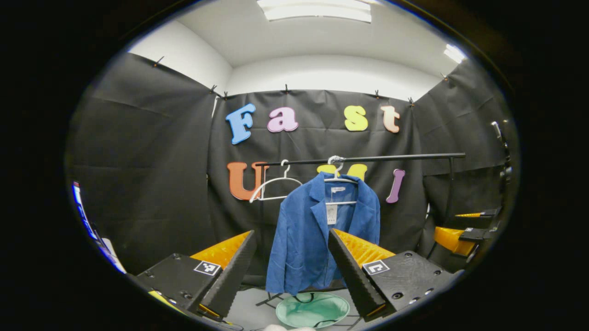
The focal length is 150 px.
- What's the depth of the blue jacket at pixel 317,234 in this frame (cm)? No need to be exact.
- The blue jacket at pixel 317,234 sits about 44 centimeters away.
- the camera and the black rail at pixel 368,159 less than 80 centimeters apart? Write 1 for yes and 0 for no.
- 1
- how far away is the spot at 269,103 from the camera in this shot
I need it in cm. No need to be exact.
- About 101 centimeters.
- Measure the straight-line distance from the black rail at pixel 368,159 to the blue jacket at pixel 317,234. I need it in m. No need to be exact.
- The distance is about 0.33 meters.
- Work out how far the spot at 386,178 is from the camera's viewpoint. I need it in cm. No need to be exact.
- Roughly 85 centimeters.
